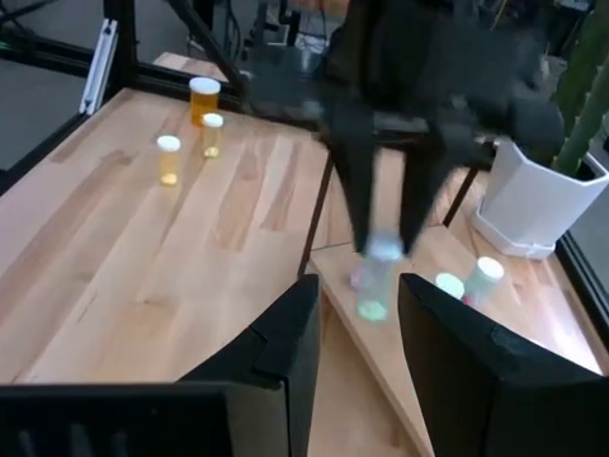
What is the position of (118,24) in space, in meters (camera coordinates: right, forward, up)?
(-0.285, 0.639, 0.313)

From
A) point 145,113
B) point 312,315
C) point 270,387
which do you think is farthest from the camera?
point 145,113

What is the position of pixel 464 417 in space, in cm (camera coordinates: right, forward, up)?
(2.8, 6.9, -3.2)

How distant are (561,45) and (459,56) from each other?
4766 mm

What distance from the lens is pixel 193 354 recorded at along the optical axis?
0.371 meters

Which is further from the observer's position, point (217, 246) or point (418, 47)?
point (217, 246)

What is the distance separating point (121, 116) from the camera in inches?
25.05

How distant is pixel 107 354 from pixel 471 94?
0.345 metres

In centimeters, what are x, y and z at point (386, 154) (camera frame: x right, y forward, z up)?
(14.2, 70.3, 12.9)

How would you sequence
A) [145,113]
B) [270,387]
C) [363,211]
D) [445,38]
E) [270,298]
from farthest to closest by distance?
[145,113] > [270,298] > [363,211] > [445,38] > [270,387]

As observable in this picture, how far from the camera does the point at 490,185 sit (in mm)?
567

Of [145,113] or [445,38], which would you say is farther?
[145,113]

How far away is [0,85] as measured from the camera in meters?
2.204

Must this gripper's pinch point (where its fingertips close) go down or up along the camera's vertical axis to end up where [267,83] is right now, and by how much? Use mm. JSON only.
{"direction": "up", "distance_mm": 88}

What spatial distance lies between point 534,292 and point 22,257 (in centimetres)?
58.8

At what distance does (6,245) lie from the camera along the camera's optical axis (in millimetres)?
420

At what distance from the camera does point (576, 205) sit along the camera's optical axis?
0.501 metres

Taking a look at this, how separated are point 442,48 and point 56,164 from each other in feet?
1.687

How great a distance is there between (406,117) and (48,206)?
42.4 cm

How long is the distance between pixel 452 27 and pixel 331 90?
73mm

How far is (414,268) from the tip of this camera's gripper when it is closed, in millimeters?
353

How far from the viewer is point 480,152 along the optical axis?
22.3 centimetres

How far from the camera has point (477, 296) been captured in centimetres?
38.8

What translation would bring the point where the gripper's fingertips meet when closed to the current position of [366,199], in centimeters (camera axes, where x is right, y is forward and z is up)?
(1.8, 12.3, 3.3)

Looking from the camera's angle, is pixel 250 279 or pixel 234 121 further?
pixel 234 121

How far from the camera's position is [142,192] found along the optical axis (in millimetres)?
518

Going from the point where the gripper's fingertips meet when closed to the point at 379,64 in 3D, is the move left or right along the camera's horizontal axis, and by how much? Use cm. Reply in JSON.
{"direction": "right", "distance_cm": 2.2}
